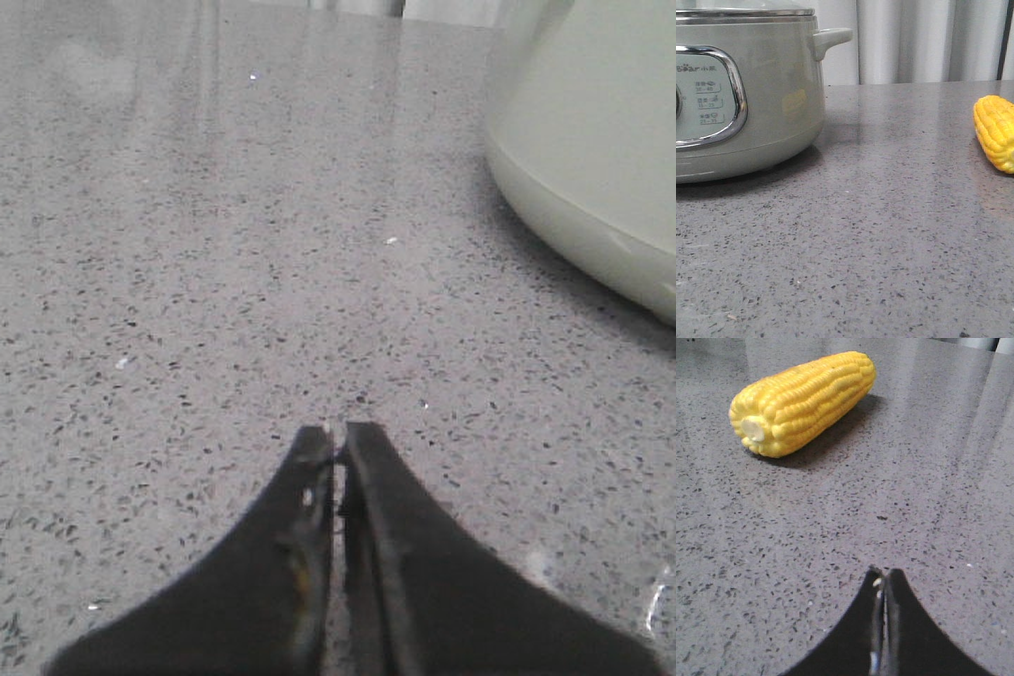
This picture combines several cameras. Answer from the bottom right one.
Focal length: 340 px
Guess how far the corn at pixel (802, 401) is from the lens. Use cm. Measured from the camera, the corn at pixel (802, 401) is 22.4 cm away.
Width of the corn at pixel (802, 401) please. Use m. The real-world width of the corn at pixel (802, 401) is close to 0.047 m.
